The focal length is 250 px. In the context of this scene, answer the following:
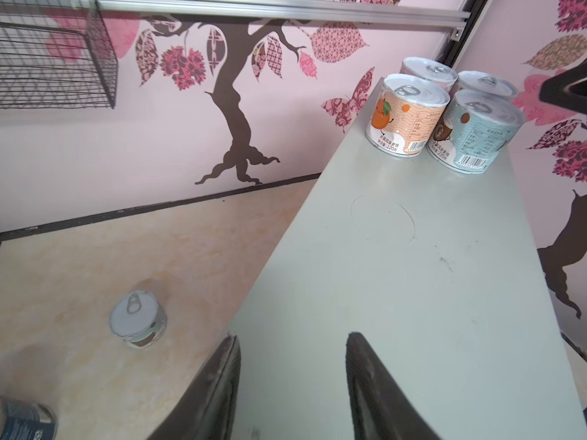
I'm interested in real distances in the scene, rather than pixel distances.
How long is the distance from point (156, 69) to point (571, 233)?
96.6 centimetres

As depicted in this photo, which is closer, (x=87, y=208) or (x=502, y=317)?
(x=502, y=317)

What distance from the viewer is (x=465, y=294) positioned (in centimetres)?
19.1

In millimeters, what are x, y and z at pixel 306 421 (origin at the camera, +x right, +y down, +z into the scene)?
(6, 96, 130)

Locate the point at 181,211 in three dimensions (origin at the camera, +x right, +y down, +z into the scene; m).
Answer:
(-0.295, -0.024, 0.642)

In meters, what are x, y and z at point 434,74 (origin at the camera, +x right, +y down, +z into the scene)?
(0.188, -0.182, 0.323)

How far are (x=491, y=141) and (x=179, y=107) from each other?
1.846ft

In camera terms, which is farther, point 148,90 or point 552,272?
point 552,272

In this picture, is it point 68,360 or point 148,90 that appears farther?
point 148,90

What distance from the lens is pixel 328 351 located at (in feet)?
0.50

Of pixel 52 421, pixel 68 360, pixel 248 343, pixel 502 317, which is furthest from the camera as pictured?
pixel 68 360

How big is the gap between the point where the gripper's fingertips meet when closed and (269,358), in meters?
0.06

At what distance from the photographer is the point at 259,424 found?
127 millimetres

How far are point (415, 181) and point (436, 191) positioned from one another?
0.93 inches

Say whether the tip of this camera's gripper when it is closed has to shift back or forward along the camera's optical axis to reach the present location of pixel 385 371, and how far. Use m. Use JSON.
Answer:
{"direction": "back", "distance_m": 0.021}

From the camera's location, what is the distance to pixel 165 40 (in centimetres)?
44.5

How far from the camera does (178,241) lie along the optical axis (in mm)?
587

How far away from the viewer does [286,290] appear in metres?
0.17

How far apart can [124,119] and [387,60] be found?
67.9 centimetres

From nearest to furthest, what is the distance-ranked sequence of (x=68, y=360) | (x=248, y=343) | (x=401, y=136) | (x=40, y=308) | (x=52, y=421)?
1. (x=248, y=343)
2. (x=401, y=136)
3. (x=52, y=421)
4. (x=68, y=360)
5. (x=40, y=308)

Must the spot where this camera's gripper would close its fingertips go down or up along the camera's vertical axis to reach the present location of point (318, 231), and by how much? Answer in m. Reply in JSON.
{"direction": "up", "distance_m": 0.039}

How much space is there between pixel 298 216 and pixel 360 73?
62.1 centimetres

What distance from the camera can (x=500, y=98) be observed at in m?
0.30

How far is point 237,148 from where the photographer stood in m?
0.67

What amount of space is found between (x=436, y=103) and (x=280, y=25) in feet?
1.33

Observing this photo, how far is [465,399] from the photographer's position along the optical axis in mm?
147

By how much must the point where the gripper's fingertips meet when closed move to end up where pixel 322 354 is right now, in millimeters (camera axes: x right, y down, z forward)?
(19, 27, 54)
